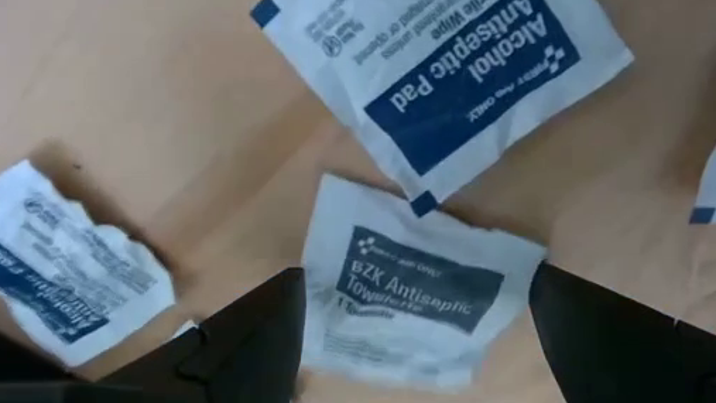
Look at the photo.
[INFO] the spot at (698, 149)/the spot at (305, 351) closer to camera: spot at (698, 149)
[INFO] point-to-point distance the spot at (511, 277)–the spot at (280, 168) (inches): 2.3
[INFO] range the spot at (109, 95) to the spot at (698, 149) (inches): 4.6
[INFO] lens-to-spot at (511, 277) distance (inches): 4.2
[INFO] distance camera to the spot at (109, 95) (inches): 3.6
